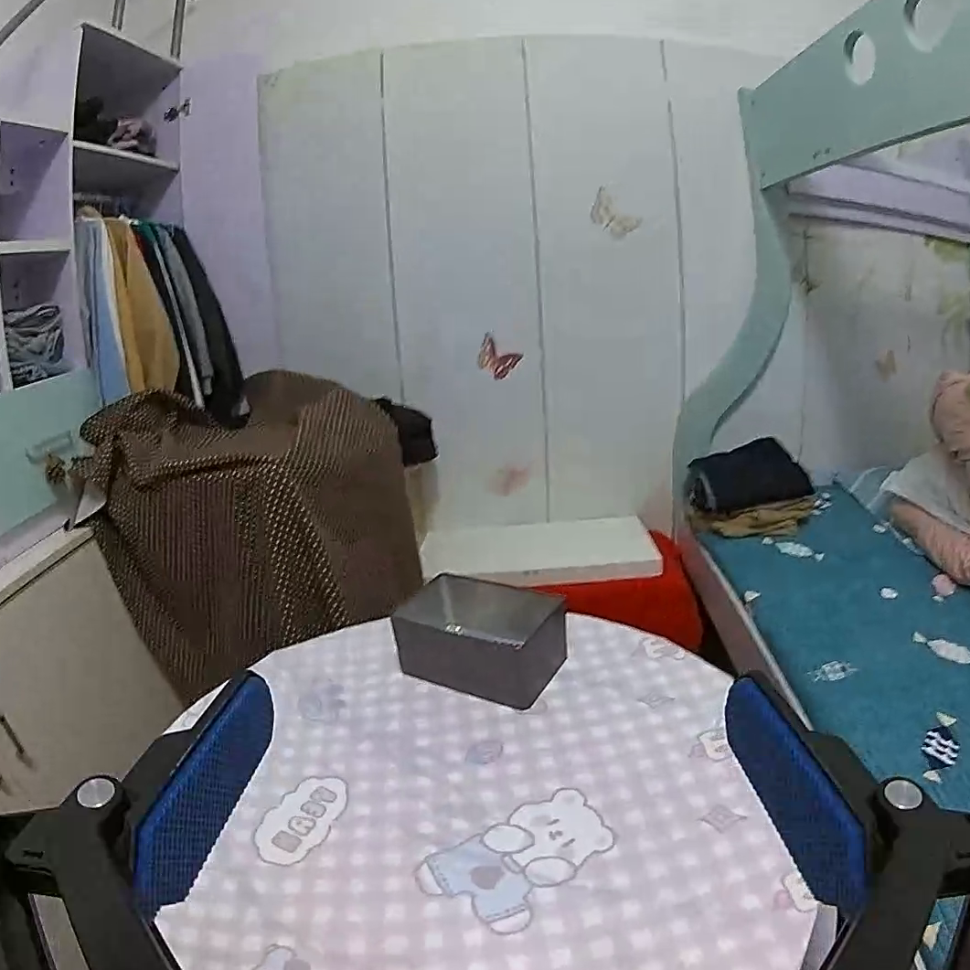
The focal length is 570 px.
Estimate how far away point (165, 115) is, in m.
1.129
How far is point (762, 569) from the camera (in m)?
1.192
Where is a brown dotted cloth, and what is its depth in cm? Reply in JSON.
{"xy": [247, 543], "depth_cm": 88.0}
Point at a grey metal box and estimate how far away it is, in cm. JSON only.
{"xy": [475, 638], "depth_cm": 47.2}
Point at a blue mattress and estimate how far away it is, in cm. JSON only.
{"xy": [887, 687], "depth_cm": 76.3}
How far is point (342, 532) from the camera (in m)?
0.984
